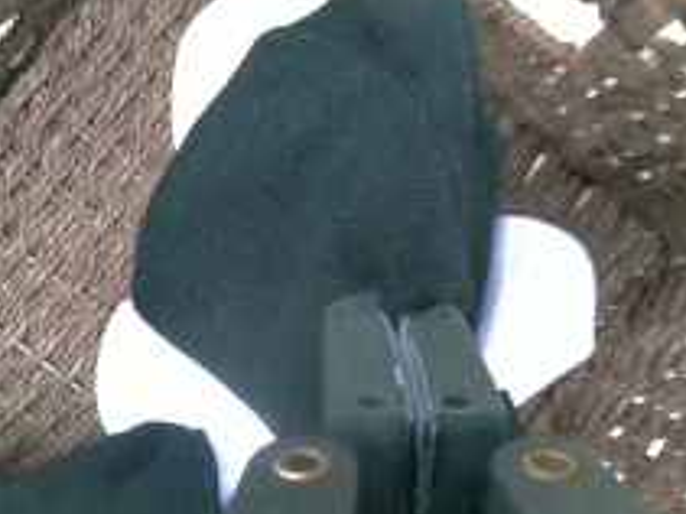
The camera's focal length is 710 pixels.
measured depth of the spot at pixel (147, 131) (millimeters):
270
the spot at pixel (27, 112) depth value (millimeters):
265
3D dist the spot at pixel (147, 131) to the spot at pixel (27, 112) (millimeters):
45
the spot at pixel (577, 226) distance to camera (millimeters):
288
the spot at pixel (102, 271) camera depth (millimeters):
266
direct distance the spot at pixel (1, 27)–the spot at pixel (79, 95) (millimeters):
35
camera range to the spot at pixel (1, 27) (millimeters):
258
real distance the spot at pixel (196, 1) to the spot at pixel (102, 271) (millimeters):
109
